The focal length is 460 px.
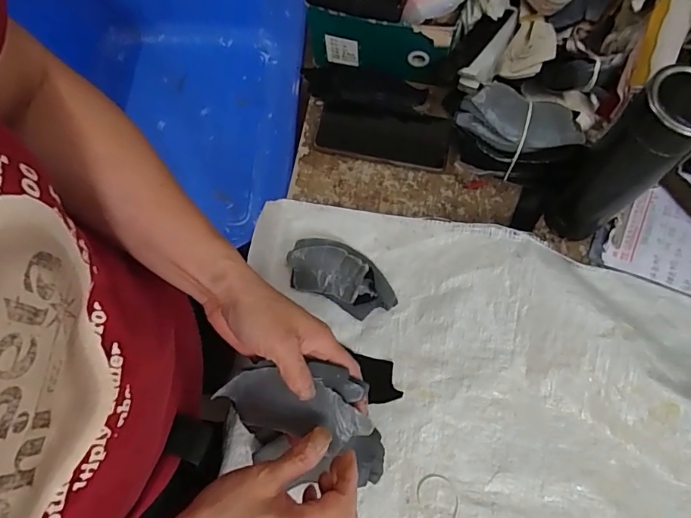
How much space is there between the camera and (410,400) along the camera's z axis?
47.0cm

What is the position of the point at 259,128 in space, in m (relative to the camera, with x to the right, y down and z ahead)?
(-0.159, -0.246, 0.879)

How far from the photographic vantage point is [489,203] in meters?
0.544

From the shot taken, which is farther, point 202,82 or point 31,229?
point 202,82

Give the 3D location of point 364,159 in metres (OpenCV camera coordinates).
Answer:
(0.024, -0.123, 0.565)

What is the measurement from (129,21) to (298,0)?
338mm

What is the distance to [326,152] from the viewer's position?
22.38 inches

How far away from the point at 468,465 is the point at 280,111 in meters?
0.684

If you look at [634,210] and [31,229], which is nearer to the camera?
[31,229]

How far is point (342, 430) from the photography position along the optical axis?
1.135ft

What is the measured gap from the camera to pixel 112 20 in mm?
916

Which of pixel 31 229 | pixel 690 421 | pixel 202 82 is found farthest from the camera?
pixel 202 82

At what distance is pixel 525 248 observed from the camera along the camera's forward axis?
485 millimetres

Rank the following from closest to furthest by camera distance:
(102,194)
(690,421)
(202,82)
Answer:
1. (102,194)
2. (690,421)
3. (202,82)

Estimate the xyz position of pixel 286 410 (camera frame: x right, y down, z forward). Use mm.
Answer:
(-45, 119, 363)

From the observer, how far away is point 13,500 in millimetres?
200

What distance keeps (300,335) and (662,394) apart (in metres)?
0.367

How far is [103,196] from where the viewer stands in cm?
31.2

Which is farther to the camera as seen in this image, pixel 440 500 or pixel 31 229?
pixel 440 500

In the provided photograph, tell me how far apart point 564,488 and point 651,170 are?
317 millimetres

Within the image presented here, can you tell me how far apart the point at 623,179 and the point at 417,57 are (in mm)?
283

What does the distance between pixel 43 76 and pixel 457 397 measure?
0.427m

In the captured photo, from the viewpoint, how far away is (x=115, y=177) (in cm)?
31.3
